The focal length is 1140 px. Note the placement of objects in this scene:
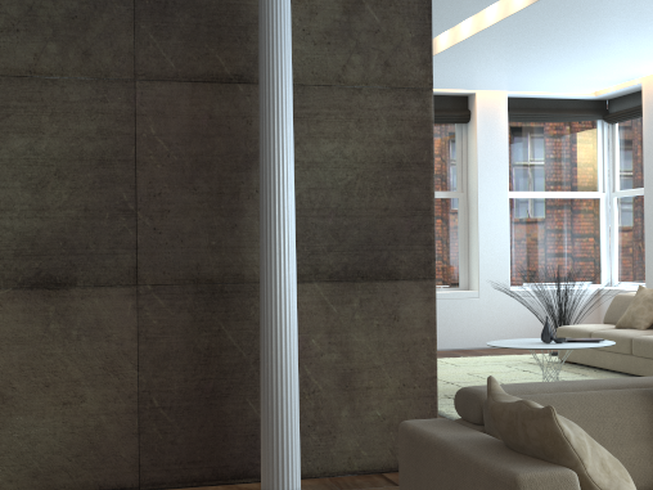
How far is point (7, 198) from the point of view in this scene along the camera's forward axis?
18.1ft

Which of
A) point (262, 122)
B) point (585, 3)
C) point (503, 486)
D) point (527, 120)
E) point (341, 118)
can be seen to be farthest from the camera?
point (527, 120)

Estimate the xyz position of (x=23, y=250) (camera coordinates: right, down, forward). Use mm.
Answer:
(-1430, 24, 5517)

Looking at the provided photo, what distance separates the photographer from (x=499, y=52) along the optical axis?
10.5 meters

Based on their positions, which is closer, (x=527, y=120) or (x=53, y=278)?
(x=53, y=278)

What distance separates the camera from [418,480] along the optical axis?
3556 mm

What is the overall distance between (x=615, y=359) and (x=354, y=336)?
4.95 metres

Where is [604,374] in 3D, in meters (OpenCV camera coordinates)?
(2.49, 1.16, 10.07)

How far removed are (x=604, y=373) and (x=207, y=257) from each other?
18.2 ft

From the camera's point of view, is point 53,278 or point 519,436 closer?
point 519,436

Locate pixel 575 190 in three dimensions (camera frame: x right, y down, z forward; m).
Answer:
(3.08, -0.67, 13.93)

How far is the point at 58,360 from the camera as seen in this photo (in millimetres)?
5548

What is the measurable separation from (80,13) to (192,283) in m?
1.41

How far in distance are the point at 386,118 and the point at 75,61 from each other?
1.58 metres

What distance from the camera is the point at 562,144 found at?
1389 centimetres

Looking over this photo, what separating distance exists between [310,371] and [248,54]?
163 centimetres

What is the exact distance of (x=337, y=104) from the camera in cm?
588

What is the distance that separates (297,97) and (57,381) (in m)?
1.83

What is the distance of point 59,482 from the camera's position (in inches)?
218

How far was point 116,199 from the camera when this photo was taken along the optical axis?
18.4 ft

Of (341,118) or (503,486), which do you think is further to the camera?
(341,118)

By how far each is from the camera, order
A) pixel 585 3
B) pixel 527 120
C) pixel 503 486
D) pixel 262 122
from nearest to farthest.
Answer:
1. pixel 503 486
2. pixel 262 122
3. pixel 585 3
4. pixel 527 120

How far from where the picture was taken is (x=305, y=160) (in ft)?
19.1
